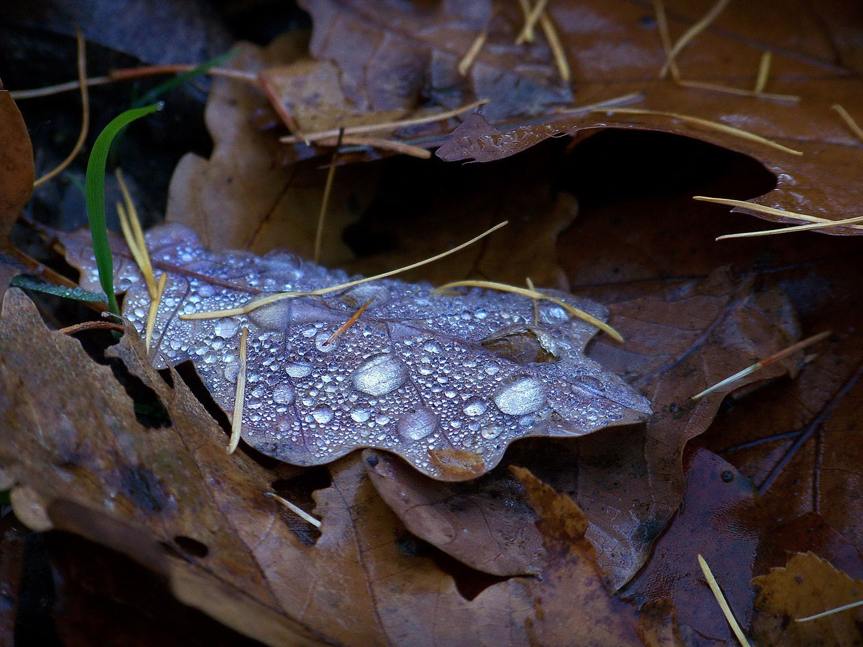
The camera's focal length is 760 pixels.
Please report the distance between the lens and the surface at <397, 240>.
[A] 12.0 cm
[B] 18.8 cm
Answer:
[A] 12.0 cm
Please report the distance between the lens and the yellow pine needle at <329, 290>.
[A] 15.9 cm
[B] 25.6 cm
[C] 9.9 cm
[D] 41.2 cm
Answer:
[C] 9.9 cm
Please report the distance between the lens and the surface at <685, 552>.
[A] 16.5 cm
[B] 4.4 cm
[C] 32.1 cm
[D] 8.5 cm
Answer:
[D] 8.5 cm
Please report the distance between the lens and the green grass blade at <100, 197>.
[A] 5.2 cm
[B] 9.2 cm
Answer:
[B] 9.2 cm
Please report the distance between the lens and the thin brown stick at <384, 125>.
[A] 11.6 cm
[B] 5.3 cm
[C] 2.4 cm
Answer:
[A] 11.6 cm
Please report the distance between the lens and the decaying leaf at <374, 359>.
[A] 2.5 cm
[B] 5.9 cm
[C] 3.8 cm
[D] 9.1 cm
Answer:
[D] 9.1 cm
